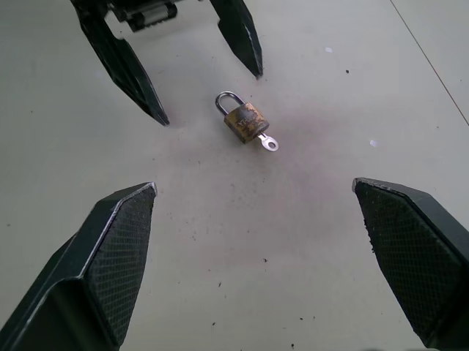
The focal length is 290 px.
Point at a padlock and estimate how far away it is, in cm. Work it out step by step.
Position in the image: (246, 122)
Opposite edges: (220, 93), (272, 151)
Size in pixels = sqrt((272 - 220)**2 + (151 - 93)**2) = 78 px
True size ~ 5.7 cm
Depth = focal length * true size / size in pixels = 290 * 5.7 / 78 = 21.2 cm
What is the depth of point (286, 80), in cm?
22.7
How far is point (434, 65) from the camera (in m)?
0.26
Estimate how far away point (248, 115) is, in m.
0.20
